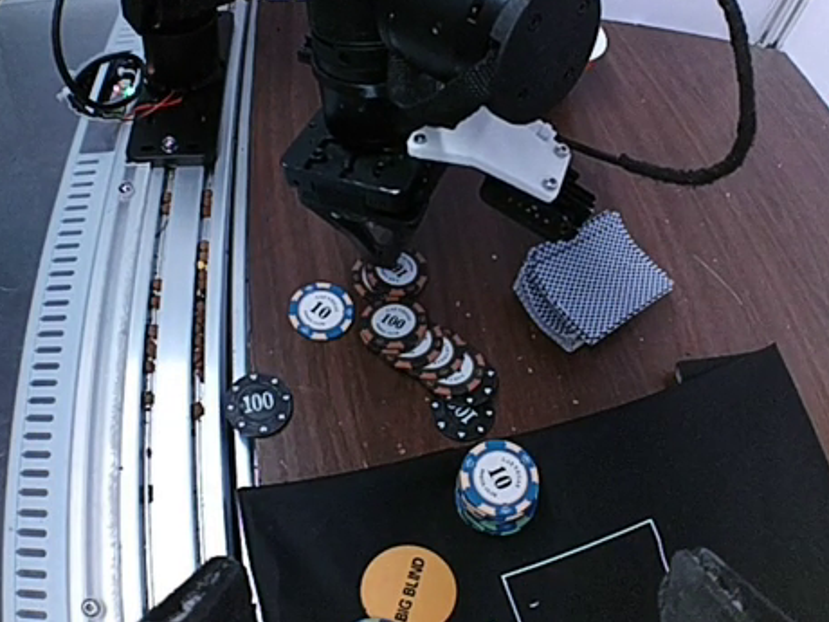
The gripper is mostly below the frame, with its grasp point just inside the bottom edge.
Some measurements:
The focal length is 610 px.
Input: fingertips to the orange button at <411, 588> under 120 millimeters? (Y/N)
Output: N.
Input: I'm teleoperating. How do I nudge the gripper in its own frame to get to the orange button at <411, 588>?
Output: 21 millimeters to the left, 173 millimeters down, 129 millimeters forward.
